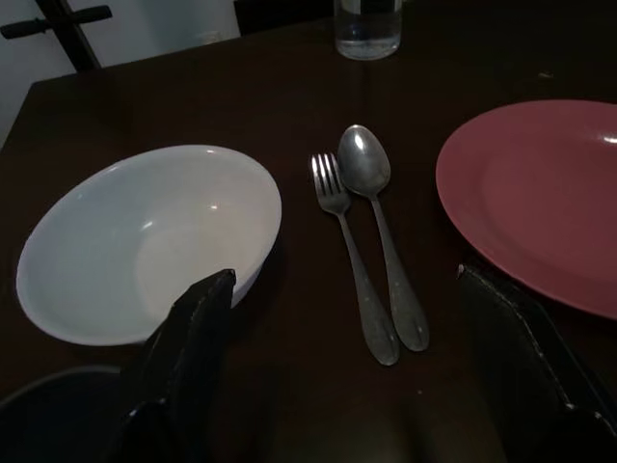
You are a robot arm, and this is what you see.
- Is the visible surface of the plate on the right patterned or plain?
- It appears plain.
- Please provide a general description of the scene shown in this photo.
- The photo shows a dimly lit, dark table with a white bowl on the left, a metal fork and spoon in the middle, and a pinkish-red plate on the right. The base of a clear container is visible near the top, and dark gripper fingers extend into view from the bottom.
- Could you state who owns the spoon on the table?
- The photo cannot show its owner.
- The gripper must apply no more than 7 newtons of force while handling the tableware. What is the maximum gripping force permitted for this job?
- 7 newtons.
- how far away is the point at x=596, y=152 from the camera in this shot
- Relative to the camera, the point at x=596, y=152 sits at a depth of 309 millimeters.
